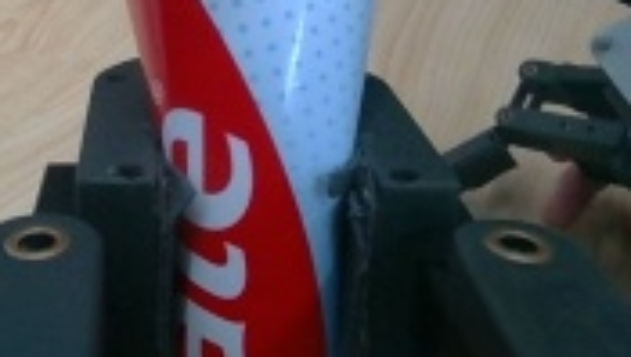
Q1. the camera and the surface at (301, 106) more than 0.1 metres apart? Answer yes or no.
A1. no

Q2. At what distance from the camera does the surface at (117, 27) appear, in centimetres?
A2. 37.8 centimetres

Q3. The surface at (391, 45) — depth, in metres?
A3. 0.426 metres

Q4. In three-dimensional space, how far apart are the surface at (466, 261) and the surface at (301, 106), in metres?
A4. 0.023 metres

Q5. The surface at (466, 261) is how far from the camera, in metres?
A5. 0.077 metres

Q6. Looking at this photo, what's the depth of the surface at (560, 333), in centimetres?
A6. 6.9 centimetres

